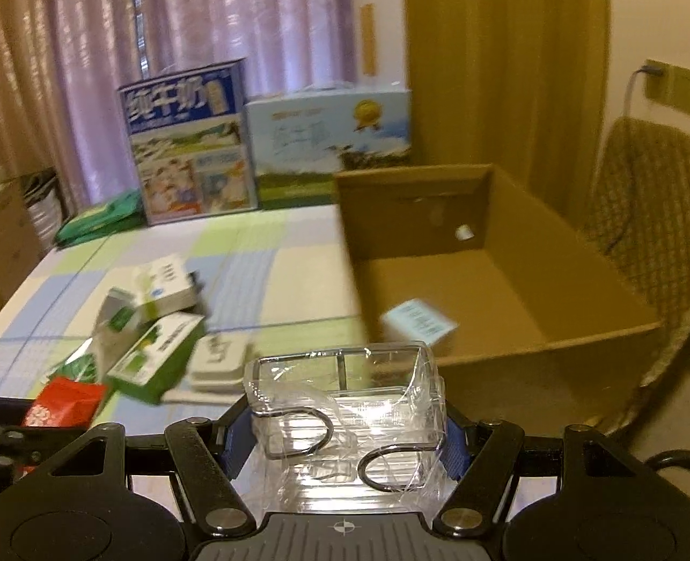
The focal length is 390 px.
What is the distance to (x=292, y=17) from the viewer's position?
1.286 m

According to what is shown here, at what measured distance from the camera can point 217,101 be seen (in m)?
0.600

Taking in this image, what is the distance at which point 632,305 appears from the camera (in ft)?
0.817

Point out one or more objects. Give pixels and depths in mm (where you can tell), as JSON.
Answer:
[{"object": "small pale blue packet", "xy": [418, 322], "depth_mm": 240}, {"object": "clear plastic case", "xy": [345, 408]}, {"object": "cardboard box", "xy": [506, 284], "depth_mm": 486}]

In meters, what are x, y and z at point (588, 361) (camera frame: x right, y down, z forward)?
(0.156, 0.049, 0.220)

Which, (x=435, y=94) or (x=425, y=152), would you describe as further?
(x=425, y=152)

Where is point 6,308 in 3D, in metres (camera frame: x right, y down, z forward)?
(-0.591, 0.037, 0.517)

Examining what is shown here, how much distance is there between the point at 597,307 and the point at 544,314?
104 millimetres

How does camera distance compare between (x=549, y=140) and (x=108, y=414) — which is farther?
(x=549, y=140)

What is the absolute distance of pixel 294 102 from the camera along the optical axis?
0.614 meters

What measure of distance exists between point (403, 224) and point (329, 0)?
122.9cm

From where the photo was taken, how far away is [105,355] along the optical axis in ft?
1.228

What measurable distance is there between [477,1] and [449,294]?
0.623 m

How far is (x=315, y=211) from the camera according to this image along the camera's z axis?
702mm

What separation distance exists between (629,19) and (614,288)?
78.8 cm

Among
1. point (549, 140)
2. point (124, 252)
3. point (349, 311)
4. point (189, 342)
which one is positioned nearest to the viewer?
point (189, 342)

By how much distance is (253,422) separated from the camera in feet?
0.393

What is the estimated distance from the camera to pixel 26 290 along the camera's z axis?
55.7 centimetres
